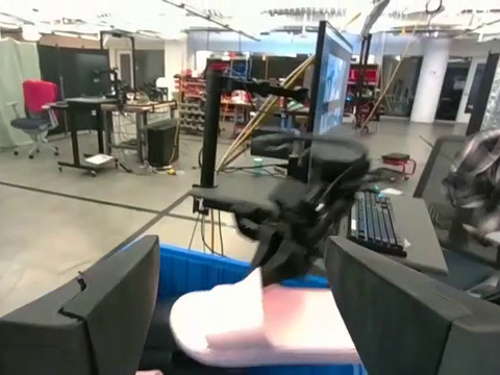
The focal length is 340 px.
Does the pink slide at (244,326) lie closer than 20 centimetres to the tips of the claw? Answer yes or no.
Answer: No
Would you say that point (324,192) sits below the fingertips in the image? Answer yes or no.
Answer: No
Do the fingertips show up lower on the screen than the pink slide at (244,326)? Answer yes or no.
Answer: No
